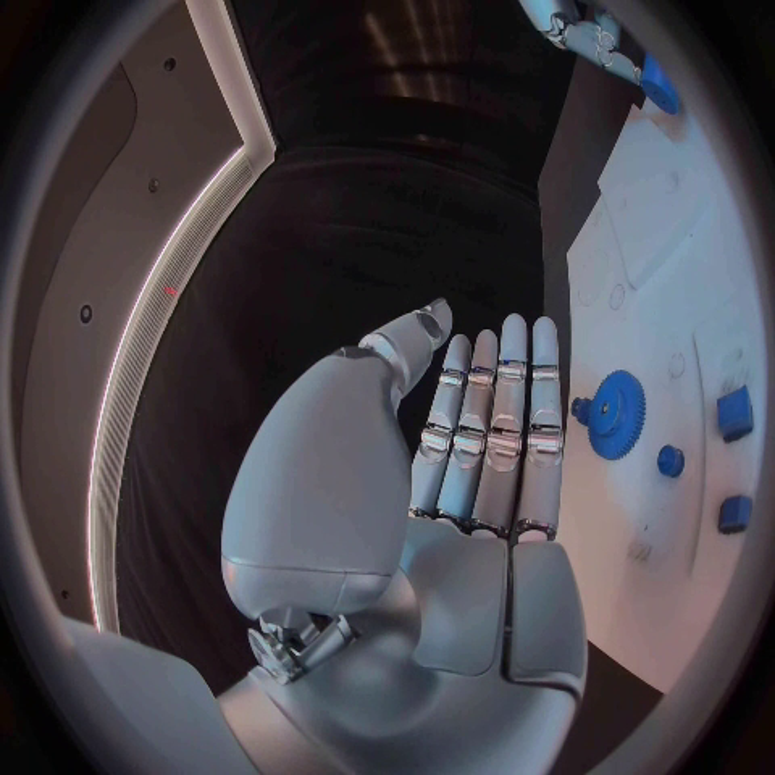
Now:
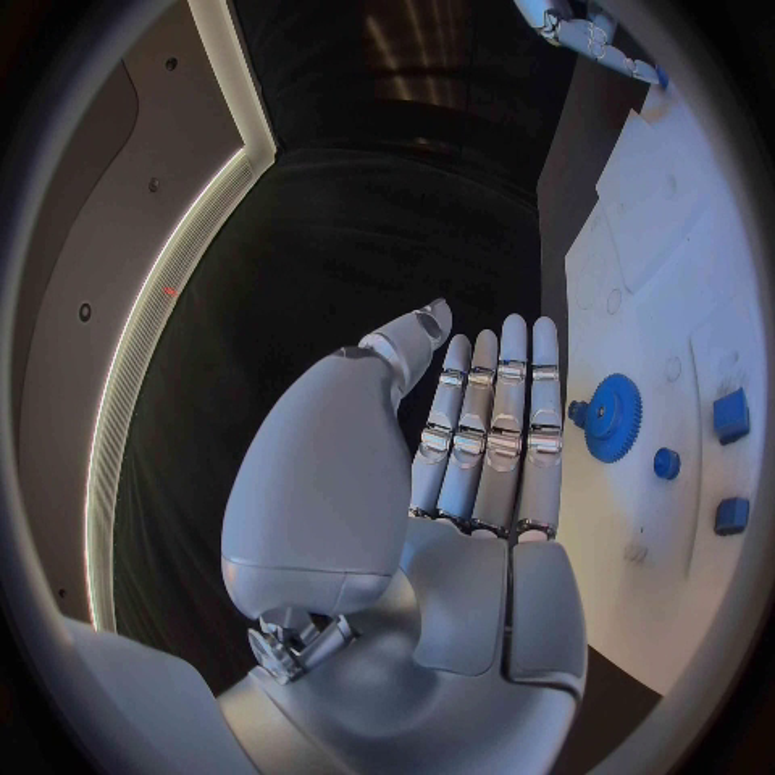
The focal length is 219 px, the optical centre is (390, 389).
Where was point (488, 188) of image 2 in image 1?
[489, 184]
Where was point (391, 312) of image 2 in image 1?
[392, 310]
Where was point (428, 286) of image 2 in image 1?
[429, 283]
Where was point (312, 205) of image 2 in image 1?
[312, 204]
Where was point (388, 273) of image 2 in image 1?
[389, 271]
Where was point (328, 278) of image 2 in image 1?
[329, 276]
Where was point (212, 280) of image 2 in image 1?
[212, 279]
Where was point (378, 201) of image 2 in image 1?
[378, 198]
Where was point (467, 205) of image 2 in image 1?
[468, 202]
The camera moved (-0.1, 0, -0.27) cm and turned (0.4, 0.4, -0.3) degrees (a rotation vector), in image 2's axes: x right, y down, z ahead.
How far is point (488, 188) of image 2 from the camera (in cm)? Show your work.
In image 1: (489, 184)
Lens distortion: too large to triangulate
Estimated depth: about 71.9 cm
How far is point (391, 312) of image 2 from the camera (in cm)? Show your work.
In image 1: (392, 310)
Lens distortion: too large to triangulate
Estimated depth: about 63.0 cm
